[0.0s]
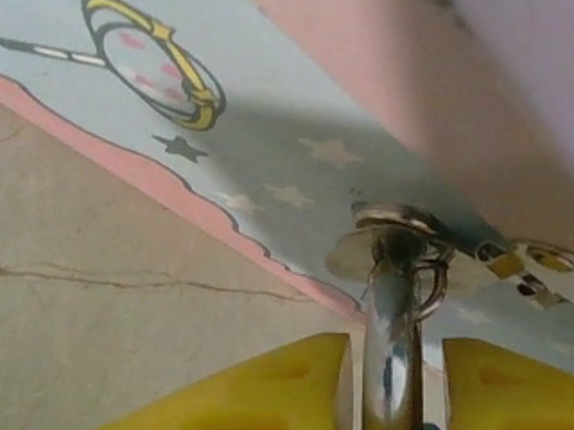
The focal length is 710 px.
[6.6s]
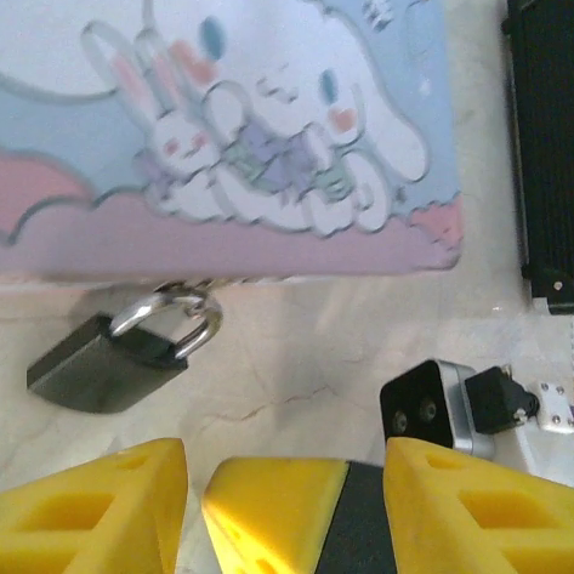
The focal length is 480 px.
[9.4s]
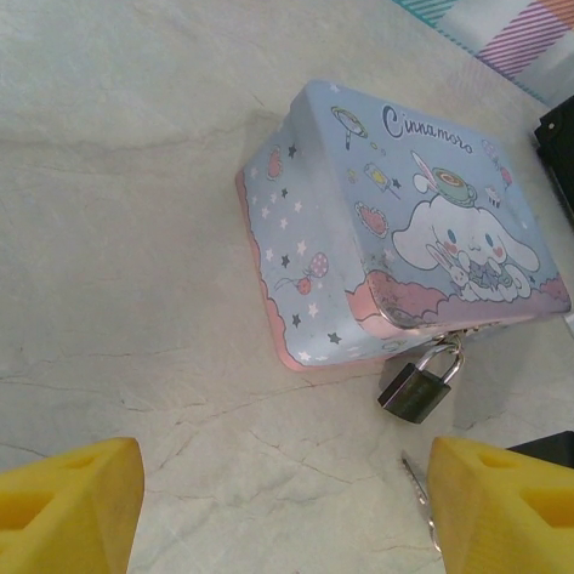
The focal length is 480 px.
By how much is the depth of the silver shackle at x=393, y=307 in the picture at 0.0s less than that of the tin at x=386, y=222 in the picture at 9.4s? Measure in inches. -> 5.4 inches.
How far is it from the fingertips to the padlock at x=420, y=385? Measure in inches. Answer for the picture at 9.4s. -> Roughly 7.0 inches.
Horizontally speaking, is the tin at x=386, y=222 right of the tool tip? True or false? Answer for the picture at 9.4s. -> True.
